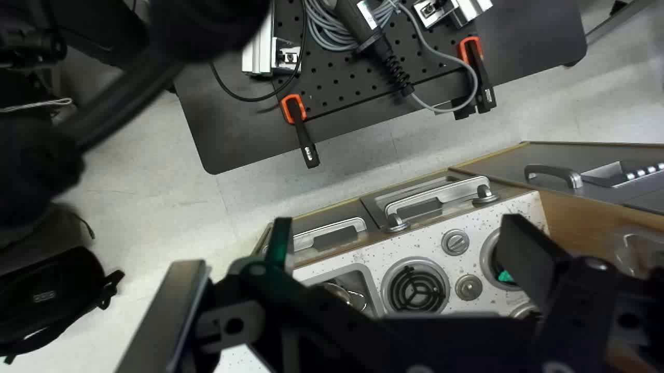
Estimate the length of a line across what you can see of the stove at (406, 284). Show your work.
Real size ≈ 13.1 cm
Endpoints: (382, 284), (449, 285)
Size in the image = √((449 - 382)² + (285 - 284)²) = 67 px
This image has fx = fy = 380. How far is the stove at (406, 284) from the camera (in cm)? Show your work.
Depth = focal length × real size / size in the image = 380 × 13.1 / 67 = 74.3 cm
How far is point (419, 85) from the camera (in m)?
0.562
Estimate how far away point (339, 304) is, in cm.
9.2
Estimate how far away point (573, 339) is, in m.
0.078
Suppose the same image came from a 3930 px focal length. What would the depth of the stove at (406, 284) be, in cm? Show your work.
Depth = focal length × real size / size in the image = 3930 × 13.1 / 67 = 768.4 cm
